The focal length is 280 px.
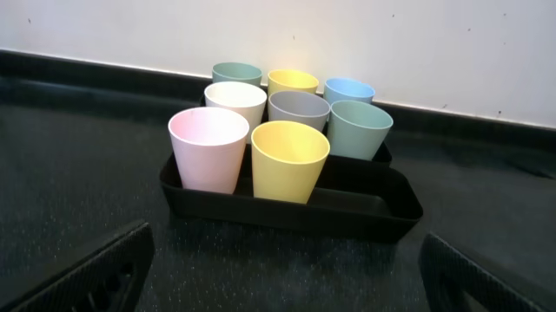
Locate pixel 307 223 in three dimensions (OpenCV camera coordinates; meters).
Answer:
(0.035, 0.068, 0.286)

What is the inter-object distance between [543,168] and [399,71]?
0.318 meters

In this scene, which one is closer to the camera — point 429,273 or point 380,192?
point 429,273

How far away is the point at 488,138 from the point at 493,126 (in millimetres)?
25

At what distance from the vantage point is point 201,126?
1.011 ft

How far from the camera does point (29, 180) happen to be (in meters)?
0.307

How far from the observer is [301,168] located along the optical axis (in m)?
0.259

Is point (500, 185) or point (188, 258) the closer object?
point (188, 258)

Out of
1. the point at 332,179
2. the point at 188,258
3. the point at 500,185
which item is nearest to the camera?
the point at 188,258

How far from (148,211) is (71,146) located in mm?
170

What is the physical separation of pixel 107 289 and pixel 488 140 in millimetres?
652

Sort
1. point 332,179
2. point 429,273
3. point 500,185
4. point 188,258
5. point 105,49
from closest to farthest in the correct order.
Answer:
point 429,273
point 188,258
point 332,179
point 500,185
point 105,49

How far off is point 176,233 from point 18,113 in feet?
1.149

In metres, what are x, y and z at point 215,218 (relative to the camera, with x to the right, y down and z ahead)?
(-0.060, 0.065, 0.292)

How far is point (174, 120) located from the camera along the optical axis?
0.279 meters

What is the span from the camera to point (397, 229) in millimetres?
282

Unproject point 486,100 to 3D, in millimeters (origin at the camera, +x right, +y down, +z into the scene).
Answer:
(386, -101, 503)

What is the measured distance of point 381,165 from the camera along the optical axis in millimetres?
339

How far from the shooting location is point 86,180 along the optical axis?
1.050ft

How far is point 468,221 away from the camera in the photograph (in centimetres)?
35.4

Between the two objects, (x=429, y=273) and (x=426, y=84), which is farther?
(x=426, y=84)

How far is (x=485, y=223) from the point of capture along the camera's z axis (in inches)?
14.00
